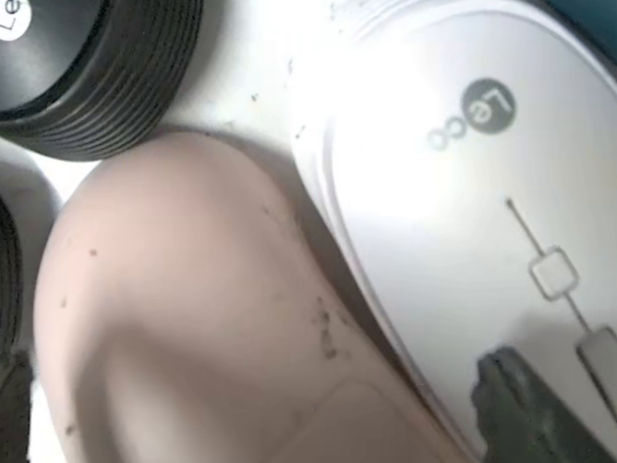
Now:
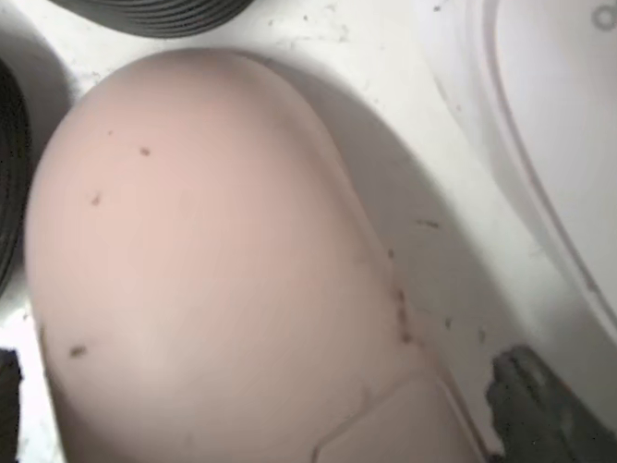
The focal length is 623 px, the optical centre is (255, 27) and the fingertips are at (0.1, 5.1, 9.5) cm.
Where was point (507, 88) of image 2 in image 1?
[342, 210]
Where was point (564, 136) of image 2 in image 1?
[390, 254]
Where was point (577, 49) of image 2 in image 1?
[392, 180]
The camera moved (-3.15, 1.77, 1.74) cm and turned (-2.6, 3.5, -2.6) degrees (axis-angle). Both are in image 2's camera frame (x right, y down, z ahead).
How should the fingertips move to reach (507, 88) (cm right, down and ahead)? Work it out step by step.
Match in image 1: (342, 210)
Lens distortion: small
Without the rotation = (342, 210) rotated by (2.6, -3.5, 2.6) degrees = (295, 181)
Parallax in x = 295 - 507 = -212 px
Pixels from centre = 295 - 255 = 40 px
Depth = (focal length * move right - pixels from centre * move ahead) / parallax = (623 * (-3.15) - 40 * 1.74) / (-212) = (-1962.45 - 69.6) / (-212) = -2032.05 / (-212) = 9.6 cm
Right of the camera = (x - centre x) * depth / focal length = (507 - 255) * 9.6 / 623 = 3.9 cm
Down from the camera = (y - centre y) * depth / focal length = (88 - 27) * 9.6 / 623 = 0.9 cm
From the fingertips = (right, down, depth) - fingertips = (3.9, 0.9, 9.6) - (0.1, 5.1, 9.5) = (3.8, -4.2, 0.1) cm
Would closing now pinch that exact spot? no
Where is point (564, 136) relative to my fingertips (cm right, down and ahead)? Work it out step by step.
Match in image 1: (390, 254)
Lens distortion: small
Without the rotation = (390, 254) rotated by (2.6, -3.5, 2.6) degrees = (339, 225)
Parallax in x = 339 - 564 = -225 px
Pixels from centre = 339 - 255 = 84 px
Depth = (focal length * move right - pixels from centre * move ahead) / parallax = (623 * (-3.15) - 84 * 1.74) / (-225) = (-1962.45 - 146.16) / (-225) = -2108.61 / (-225) = 9.4 cm
Right of the camera = (x - centre x) * depth / focal length = (564 - 255) * 9.4 / 623 = 4.7 cm
Down from the camera = (y - centre y) * depth / focal length = (136 - 27) * 9.4 / 623 = 1.6 cm
From the fingertips = (right, down, depth) - fingertips = (4.7, 1.6, 9.4) - (0.1, 5.1, 9.5) = (4.6, -3.5, -0.1) cm
Would closing now pinch that exact spot? no
